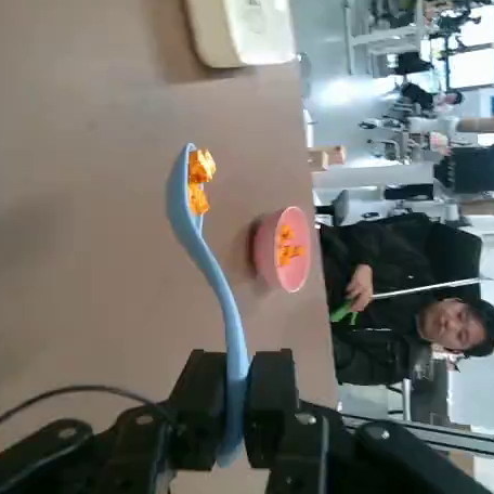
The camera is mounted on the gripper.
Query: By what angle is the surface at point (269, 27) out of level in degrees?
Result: 2
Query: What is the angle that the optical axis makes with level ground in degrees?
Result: 27
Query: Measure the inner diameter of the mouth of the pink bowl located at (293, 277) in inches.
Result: 5.0
